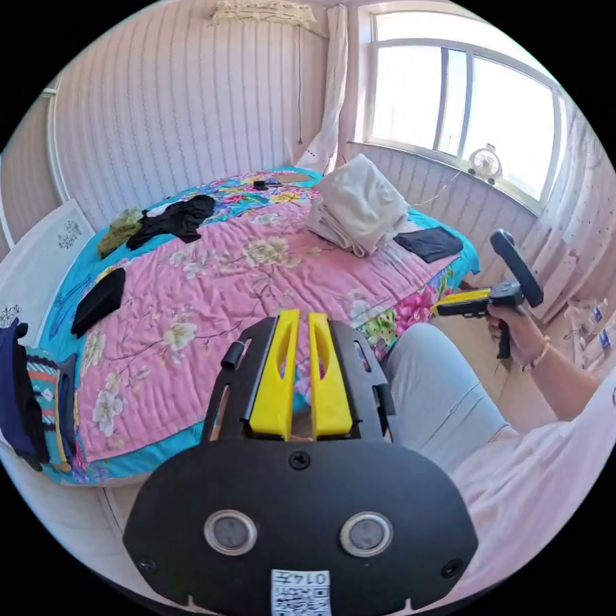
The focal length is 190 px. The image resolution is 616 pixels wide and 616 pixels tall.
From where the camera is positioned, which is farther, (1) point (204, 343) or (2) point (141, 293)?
(2) point (141, 293)

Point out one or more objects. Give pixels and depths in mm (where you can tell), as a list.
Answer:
- green garment (120, 229)
- bed (202, 297): 579 mm
- window (468, 107)

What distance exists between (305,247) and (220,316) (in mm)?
434

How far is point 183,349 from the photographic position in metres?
0.448

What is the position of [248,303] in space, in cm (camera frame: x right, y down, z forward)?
(-18.1, -1.4, 56.6)

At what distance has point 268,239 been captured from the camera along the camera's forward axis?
80.8 centimetres

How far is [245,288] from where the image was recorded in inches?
24.04

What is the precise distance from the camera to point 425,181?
134.0 cm

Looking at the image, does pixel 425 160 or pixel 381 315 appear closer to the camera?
pixel 381 315

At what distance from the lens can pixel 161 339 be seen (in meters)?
0.458

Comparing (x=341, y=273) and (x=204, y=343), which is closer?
(x=204, y=343)

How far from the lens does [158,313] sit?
522 mm

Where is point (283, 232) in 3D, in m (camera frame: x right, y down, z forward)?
(-0.114, -0.346, 0.842)

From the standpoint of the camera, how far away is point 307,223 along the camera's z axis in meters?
0.821

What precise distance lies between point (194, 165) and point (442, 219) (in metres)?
2.487

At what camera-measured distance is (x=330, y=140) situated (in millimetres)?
1768

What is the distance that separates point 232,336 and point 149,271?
59.9cm

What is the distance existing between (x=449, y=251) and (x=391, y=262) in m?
0.391
